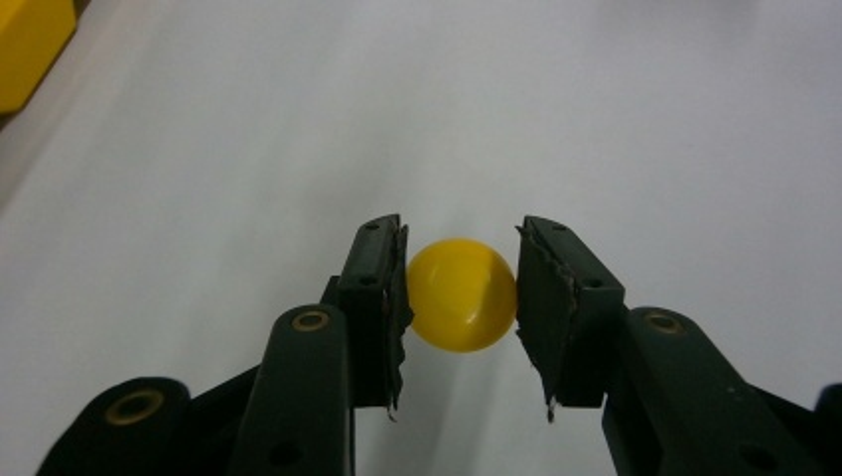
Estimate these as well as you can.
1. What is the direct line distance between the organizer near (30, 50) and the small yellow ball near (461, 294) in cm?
22.4 centimetres
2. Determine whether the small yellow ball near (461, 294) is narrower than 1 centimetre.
No
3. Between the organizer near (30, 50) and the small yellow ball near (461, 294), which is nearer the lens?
The small yellow ball
